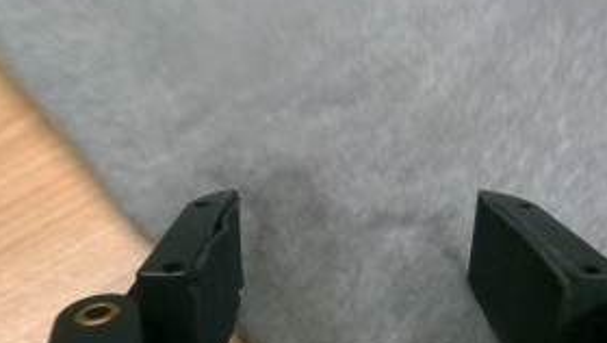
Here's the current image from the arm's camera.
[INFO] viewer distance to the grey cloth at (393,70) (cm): 13
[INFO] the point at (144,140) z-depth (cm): 11
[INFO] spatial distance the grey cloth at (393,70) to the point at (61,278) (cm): 10
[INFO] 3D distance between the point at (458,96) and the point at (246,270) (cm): 7
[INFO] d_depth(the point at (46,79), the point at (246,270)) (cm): 4
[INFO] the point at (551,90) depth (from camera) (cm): 13
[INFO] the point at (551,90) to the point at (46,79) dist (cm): 14
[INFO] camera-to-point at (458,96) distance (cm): 13
